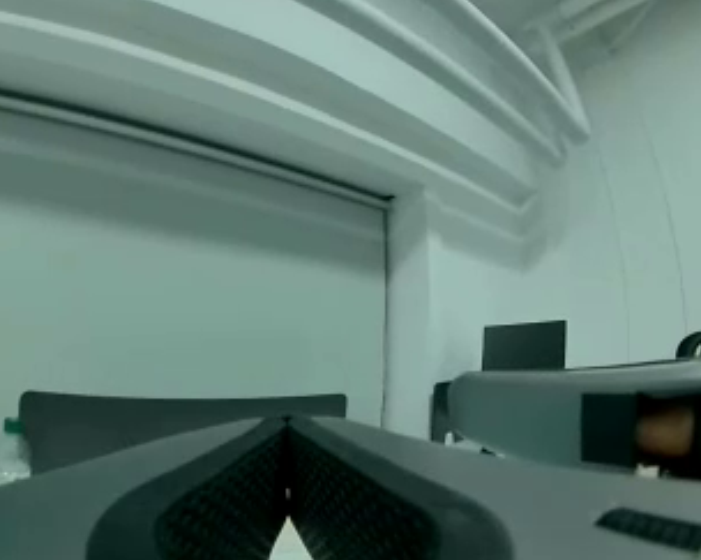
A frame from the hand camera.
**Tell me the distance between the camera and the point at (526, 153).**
6.9 feet

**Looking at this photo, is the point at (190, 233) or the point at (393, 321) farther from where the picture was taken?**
the point at (393, 321)

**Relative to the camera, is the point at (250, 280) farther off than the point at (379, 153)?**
no

